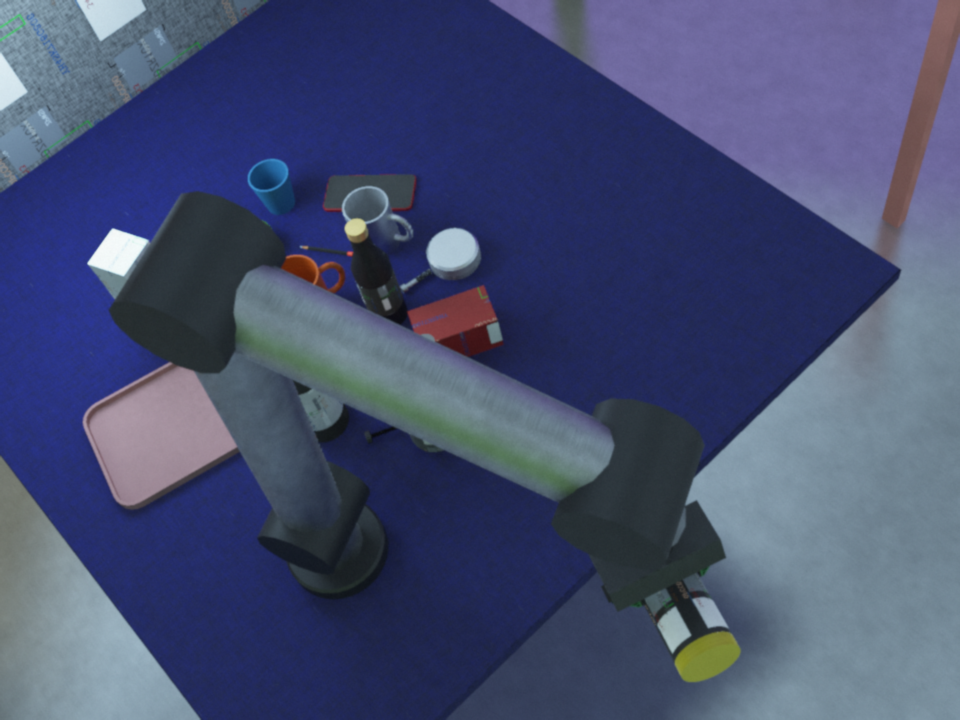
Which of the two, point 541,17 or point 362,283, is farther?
point 541,17

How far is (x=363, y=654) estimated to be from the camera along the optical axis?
153.6cm

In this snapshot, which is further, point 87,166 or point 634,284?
point 87,166

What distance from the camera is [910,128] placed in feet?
8.349

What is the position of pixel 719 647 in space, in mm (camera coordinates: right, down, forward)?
(241, 290, 1137)

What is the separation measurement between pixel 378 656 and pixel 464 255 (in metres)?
0.643

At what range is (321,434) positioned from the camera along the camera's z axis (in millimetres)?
1689

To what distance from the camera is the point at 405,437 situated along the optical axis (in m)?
1.696

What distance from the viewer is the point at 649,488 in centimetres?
98.7

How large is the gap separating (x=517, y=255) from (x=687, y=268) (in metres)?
0.274

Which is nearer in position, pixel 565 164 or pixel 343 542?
pixel 343 542

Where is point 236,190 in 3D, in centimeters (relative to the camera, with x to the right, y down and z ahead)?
(-43.1, -30.0, 199.6)

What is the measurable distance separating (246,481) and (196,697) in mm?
322

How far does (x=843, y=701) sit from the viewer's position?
7.475ft

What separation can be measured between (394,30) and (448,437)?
53.17 inches

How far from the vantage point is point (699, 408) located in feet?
5.412

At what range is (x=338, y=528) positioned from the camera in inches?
57.54
